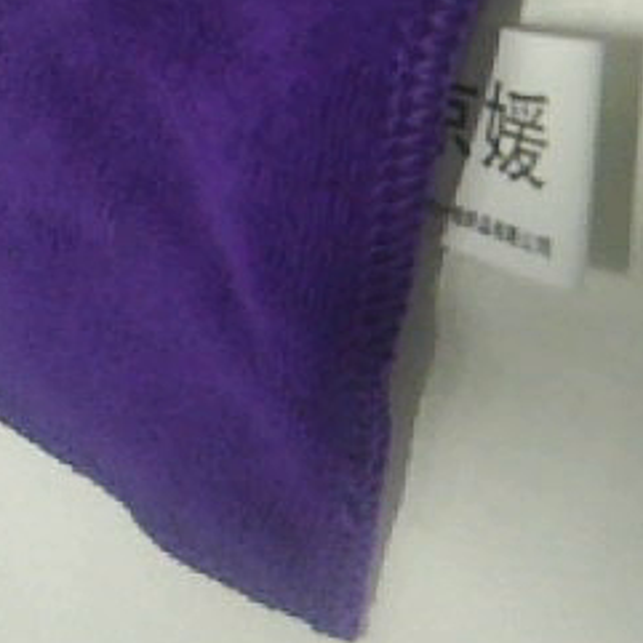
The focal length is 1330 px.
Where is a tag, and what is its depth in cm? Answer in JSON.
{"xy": [518, 113], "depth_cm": 13.0}
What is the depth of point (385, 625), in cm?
16.1
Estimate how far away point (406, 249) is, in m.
0.140
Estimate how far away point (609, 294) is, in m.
0.131
